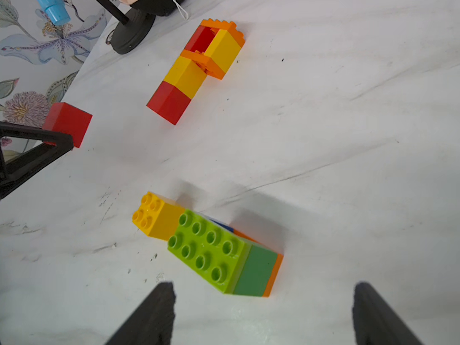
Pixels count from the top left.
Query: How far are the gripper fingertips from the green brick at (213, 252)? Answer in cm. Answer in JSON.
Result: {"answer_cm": 10.4}
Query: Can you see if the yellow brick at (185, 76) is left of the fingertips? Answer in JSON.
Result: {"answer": true}
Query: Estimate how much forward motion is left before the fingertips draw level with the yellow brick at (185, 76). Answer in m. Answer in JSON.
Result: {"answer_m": 0.295}
